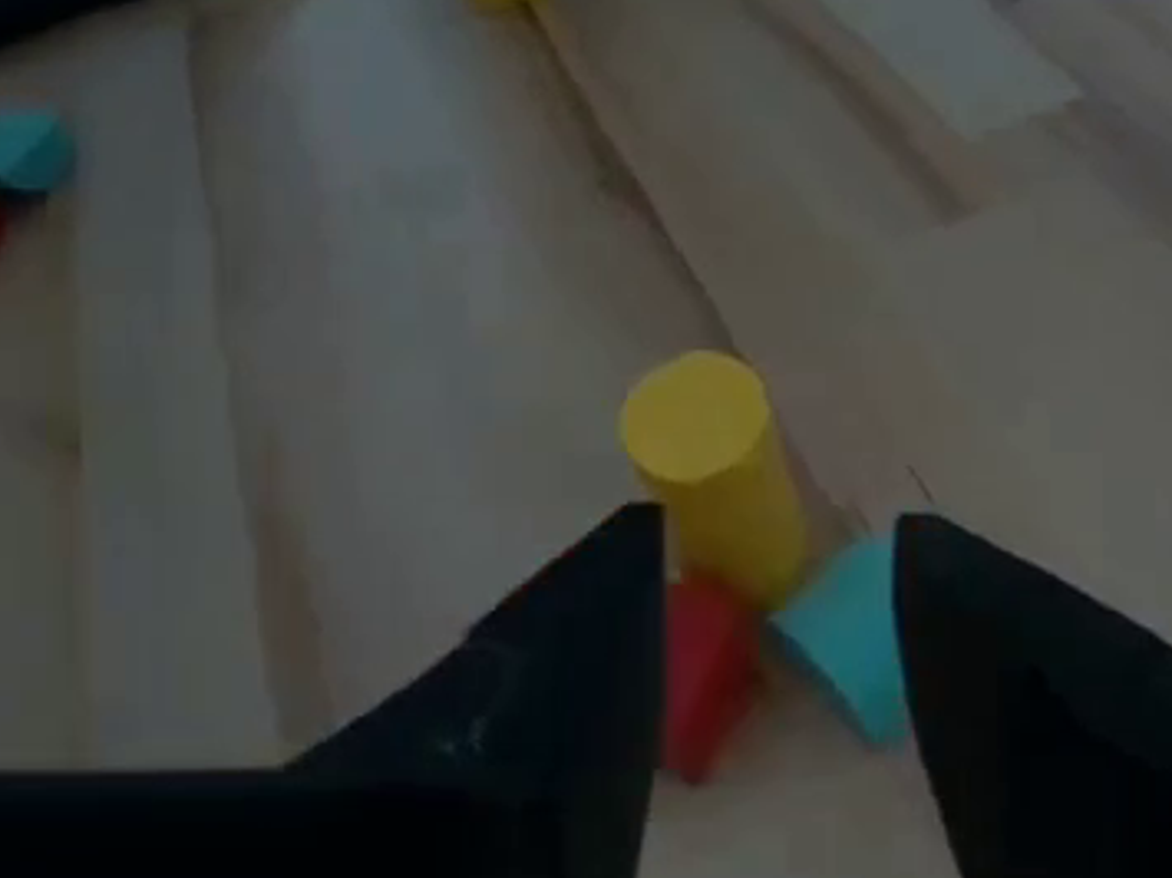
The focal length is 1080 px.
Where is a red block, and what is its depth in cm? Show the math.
Position in the image: (704, 671)
Edges: (713, 579), (713, 760)
Size in the image = 760 − 579 = 181 px
Real size ≈ 3.8 cm
Depth = focal length × real size / size in the image = 1080 × 3.8 / 181 = 22.7 cm
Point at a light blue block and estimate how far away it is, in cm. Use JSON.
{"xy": [853, 638], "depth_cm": 21.7}
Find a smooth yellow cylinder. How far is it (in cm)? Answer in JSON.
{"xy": [704, 457], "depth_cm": 20.0}
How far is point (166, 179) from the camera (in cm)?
40.2
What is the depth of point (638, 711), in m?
0.09
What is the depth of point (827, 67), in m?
0.36
